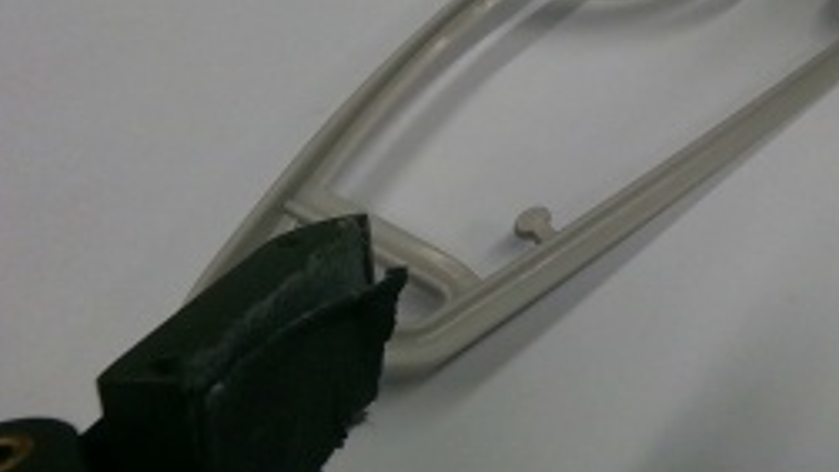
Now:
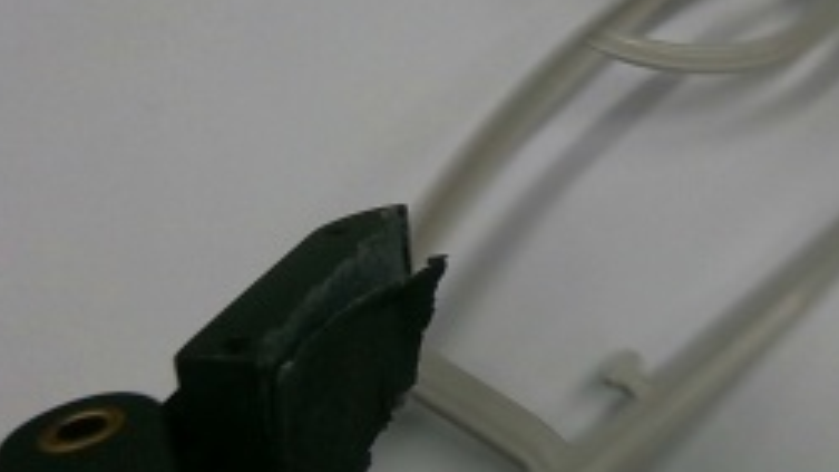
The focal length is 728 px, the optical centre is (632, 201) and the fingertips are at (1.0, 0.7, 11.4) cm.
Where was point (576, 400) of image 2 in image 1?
[491, 245]
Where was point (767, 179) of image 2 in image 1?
[672, 78]
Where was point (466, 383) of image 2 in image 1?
[393, 231]
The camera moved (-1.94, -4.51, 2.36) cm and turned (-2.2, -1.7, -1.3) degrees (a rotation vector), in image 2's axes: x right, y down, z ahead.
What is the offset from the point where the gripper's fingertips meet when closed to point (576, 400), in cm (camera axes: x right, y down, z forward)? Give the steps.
Match in image 1: (491, 245)
Lens distortion: small
Corrected for the turn = (491, 245) rotated by (2.2, 1.7, 1.3) degrees = (513, 214)
Parallax in y = 214 − 400 = -186 px
Pixels from centre = 214 − 201 = 13 px
Depth = (focal length × move down − pixels from centre × move ahead) ÷ parallax = (728 × (-4.51) − 13 × 2.36) ÷ (-186) = (-3283.28 − 30.68) ÷ (-186) = -3313.96 ÷ (-186) = 17.8 cm
Right of the camera = (x − centre x) × depth ÷ focal length = (576 − 632) × 17.8 ÷ 728 = -1.4 cm
Down from the camera = (y − centre y) × depth ÷ focal length = (400 − 201) × 17.8 ÷ 728 = 4.9 cm
From the fingertips = (right, down, depth) − fingertips = (-1.4, 4.9, 17.8) − (1.0, 0.7, 11.4) = (-2.4, 4.2, 6.4) cm
Is that point where the fingertips would close? no
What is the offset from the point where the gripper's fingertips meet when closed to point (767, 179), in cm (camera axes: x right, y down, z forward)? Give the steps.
Match in image 1: (672, 78)
Lens distortion: small
Corrected for the turn = (672, 78) rotated by (2.2, 1.7, 1.3) degrees = (697, 50)
Parallax in y = 50 − 179 = -129 px
Pixels from centre = 50 − 201 = -151 px
Depth = (focal length × move down − pixels from centre × move ahead) ÷ parallax = (728 × (-4.51) − (-151) × 2.36) ÷ (-129) = (-3283.28 − (-356.36)) ÷ (-129) = -2926.92 ÷ (-129) = 22.7 cm
Right of the camera = (x − centre x) × depth ÷ focal length = (767 − 632) × 22.7 ÷ 728 = 4.2 cm
Down from the camera = (y − centre y) × depth ÷ focal length = (179 − 201) × 22.7 ÷ 728 = -0.7 cm
From the fingertips = (right, down, depth) − fingertips = (4.2, -0.7, 22.7) − (1.0, 0.7, 11.4) = (3.2, -1.4, 11.3) cm
Is that point where the fingertips would close? no
